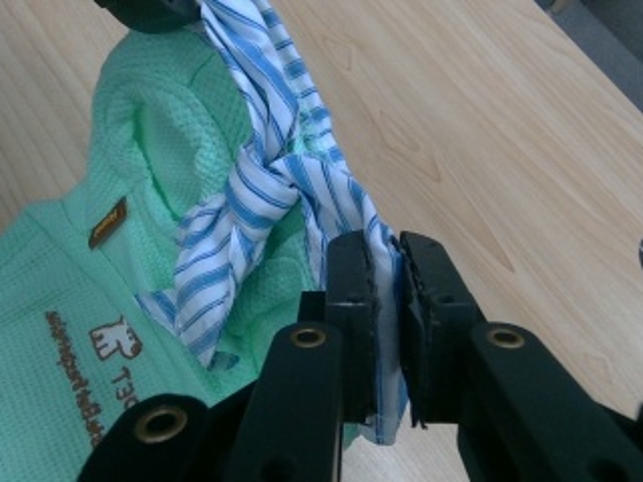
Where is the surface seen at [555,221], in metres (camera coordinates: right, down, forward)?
(0.151, -0.012, 0.274)

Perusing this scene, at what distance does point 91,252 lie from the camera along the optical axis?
0.218 meters

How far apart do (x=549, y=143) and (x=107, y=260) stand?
0.284m

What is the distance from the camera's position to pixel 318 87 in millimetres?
285

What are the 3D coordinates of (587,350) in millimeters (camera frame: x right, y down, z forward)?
(155, 64, 245)

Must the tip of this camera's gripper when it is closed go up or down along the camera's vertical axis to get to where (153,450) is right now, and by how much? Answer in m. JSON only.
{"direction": "down", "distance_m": 0.019}

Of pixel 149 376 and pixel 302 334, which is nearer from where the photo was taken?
pixel 302 334

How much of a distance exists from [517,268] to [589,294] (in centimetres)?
4.9

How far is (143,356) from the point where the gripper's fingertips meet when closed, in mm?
135

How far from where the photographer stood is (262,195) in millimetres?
95

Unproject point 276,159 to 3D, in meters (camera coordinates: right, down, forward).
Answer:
(-0.010, -0.018, 0.097)

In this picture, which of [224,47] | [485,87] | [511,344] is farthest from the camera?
[485,87]

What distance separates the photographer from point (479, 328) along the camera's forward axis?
71 mm

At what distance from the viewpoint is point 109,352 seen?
0.196m

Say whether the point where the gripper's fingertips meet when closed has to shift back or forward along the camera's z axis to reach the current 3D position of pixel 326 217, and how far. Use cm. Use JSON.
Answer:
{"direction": "back", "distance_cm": 1.9}

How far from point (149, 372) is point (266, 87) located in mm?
152

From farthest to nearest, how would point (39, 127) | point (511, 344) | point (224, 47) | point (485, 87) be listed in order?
point (485, 87), point (39, 127), point (224, 47), point (511, 344)

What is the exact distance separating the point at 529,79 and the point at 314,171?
293mm

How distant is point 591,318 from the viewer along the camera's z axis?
25.3 centimetres

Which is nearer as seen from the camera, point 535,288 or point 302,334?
point 302,334

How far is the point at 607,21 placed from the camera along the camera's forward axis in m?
1.118

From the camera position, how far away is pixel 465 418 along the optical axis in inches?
2.88

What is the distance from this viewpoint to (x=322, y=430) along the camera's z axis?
2.04 inches

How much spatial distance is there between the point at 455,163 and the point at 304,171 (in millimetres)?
210

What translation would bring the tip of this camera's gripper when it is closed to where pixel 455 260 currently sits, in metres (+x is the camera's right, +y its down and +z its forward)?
(0.064, 0.005, 0.143)

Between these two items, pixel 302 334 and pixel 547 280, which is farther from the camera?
pixel 547 280

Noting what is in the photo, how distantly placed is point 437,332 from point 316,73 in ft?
0.828
